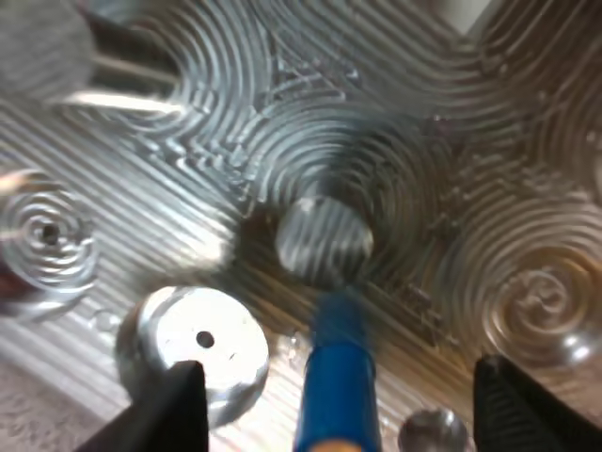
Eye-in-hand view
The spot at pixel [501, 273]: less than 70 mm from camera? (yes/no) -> no
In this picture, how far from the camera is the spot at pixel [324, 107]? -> 136 mm
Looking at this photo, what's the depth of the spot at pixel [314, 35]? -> 131 mm
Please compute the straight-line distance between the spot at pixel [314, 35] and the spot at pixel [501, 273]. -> 73 mm
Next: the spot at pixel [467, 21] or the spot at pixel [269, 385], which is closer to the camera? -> the spot at pixel [467, 21]
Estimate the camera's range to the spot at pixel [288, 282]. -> 147 mm
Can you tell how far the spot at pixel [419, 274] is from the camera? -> 143 mm
